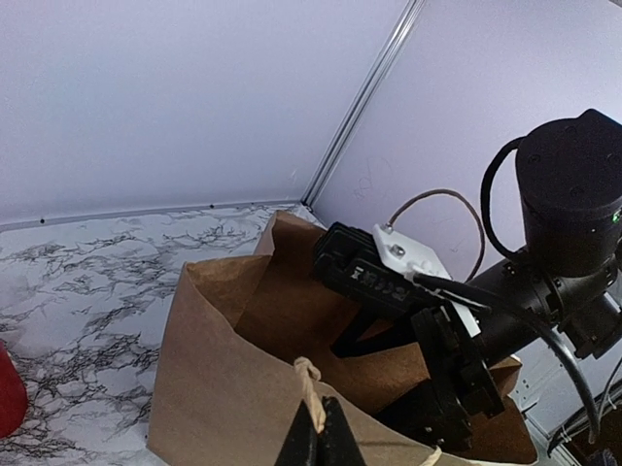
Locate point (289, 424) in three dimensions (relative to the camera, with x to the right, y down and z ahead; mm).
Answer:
(-15, 103, 162)

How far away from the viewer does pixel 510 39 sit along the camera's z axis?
0.586m

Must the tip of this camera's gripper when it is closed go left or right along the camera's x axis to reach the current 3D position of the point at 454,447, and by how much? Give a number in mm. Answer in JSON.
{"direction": "right", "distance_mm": 78}

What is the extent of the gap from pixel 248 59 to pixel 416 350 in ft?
1.987

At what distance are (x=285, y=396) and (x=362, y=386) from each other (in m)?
0.164

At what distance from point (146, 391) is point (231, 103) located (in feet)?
1.852

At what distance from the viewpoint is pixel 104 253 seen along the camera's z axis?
50.0 cm

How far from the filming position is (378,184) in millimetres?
894

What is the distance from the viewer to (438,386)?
0.145 meters

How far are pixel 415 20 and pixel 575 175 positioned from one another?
0.865 m

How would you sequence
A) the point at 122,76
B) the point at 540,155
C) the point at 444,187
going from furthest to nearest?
the point at 444,187
the point at 122,76
the point at 540,155

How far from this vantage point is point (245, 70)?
1.976 feet

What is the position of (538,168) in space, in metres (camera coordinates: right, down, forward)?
(0.098, -0.031, 0.120)

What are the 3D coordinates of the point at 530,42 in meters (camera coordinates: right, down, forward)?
(0.496, -0.459, 0.557)

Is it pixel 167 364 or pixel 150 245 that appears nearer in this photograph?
pixel 167 364

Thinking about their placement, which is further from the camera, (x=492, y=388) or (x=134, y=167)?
(x=134, y=167)

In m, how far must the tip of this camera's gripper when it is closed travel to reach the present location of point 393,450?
0.078

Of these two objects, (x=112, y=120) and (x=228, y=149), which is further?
(x=228, y=149)

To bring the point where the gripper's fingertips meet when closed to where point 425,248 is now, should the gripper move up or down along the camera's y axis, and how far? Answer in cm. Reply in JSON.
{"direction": "up", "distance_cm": 4.8}

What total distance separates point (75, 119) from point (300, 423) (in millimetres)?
600

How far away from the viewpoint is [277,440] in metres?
0.176

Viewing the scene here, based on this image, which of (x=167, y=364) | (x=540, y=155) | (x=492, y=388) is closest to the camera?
(x=540, y=155)

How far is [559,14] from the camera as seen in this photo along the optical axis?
48.9 centimetres

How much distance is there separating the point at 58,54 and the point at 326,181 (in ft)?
2.624

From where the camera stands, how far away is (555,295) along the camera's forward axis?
150 millimetres

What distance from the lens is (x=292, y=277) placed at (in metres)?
0.278

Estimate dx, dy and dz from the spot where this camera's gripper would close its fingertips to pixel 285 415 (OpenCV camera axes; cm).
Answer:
(-1.8, 4.2, 6.8)
